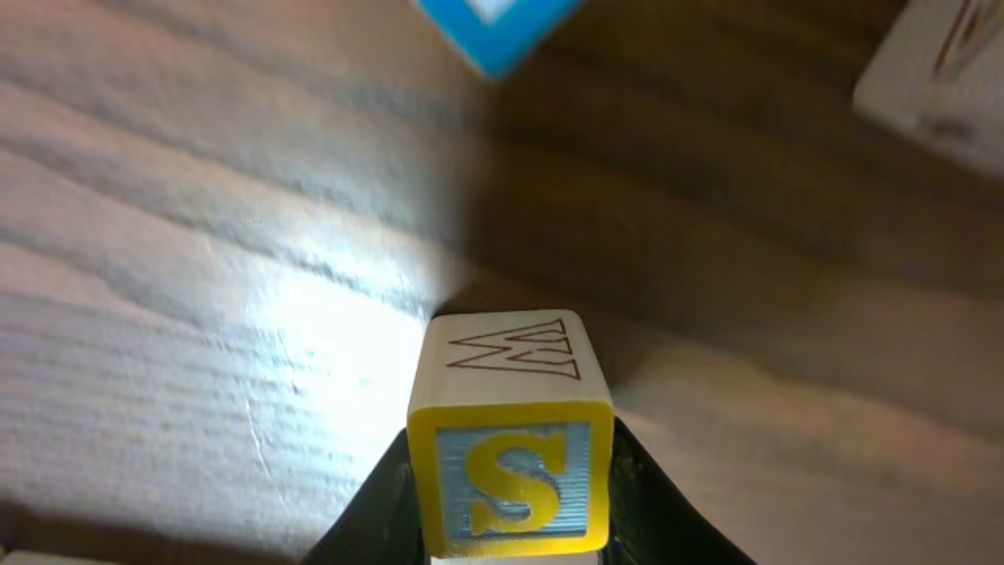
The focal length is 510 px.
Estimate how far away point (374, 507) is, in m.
0.067
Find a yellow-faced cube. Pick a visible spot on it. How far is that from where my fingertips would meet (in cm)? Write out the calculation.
Where the fingertips would meet: at (495, 467), depth ≈ 9.5 cm
Yellow-faced cube: at (510, 410), depth ≈ 7.4 cm
Forward = object depth - fingertip depth = 7.4 - 9.5 = -2.1 cm
Right of the fingertips ≈ 0.2 cm
Down from the fingertips ≈ -1.6 cm
Straight-line distance = sqrt(forward^2 + right^2 + down^2) = sqrt((-2.1)^2 + 0.2^2 + (-1.6)^2) = 2.6 cm
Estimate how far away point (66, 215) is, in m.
0.092
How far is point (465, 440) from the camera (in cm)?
7.5
